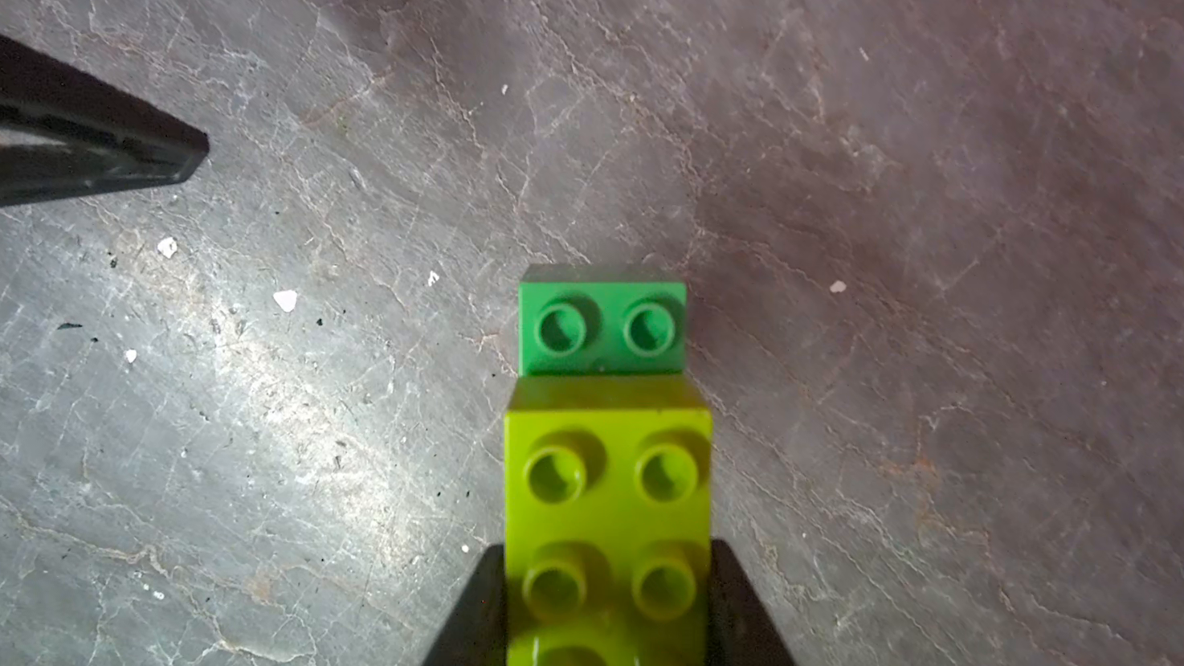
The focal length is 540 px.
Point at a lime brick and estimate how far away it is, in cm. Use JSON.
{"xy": [607, 440], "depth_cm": 8.0}
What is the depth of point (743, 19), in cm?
23.6
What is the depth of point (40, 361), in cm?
21.5
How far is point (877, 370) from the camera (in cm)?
25.7
